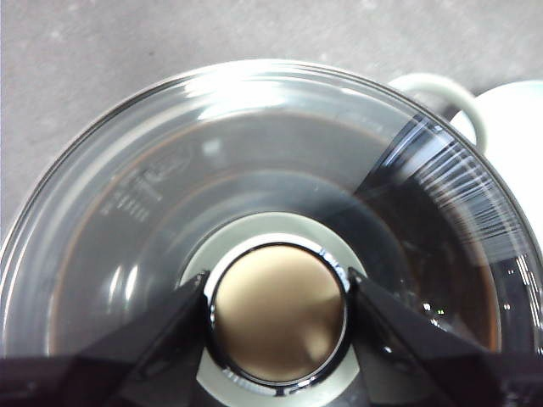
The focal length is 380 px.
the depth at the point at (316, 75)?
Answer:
approximately 16.2 cm
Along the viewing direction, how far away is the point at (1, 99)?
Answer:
approximately 34.5 cm
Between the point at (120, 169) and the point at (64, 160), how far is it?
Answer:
approximately 2.0 cm
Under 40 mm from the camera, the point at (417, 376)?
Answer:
nope
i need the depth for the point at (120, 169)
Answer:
approximately 15.7 cm
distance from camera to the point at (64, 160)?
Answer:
approximately 14.7 cm
